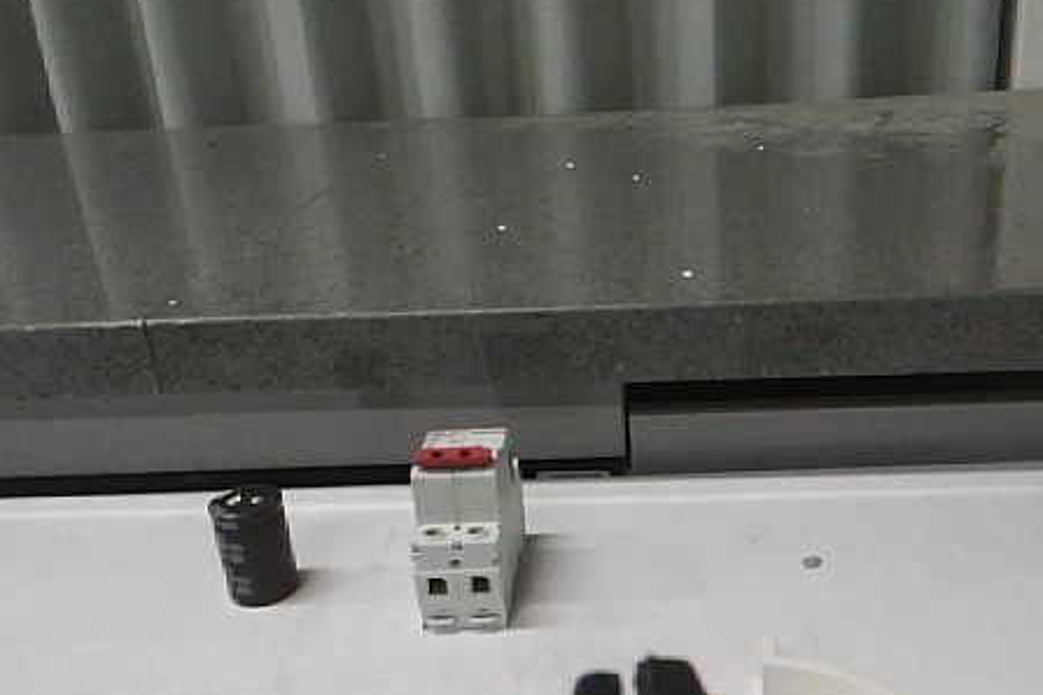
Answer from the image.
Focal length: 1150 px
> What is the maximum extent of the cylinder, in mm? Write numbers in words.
Fifty-three millimetres
